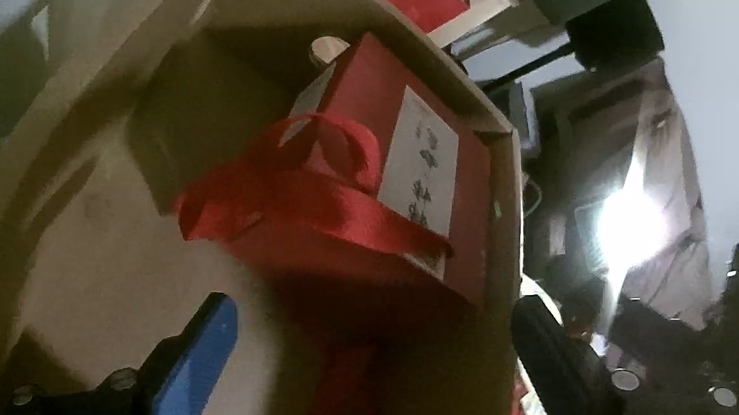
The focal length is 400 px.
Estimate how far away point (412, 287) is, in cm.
18.9
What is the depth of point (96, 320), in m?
0.153
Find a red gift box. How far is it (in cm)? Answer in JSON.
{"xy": [360, 203], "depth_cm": 15.0}
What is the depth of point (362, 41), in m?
0.203
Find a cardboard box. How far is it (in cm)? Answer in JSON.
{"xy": [69, 267], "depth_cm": 15.0}
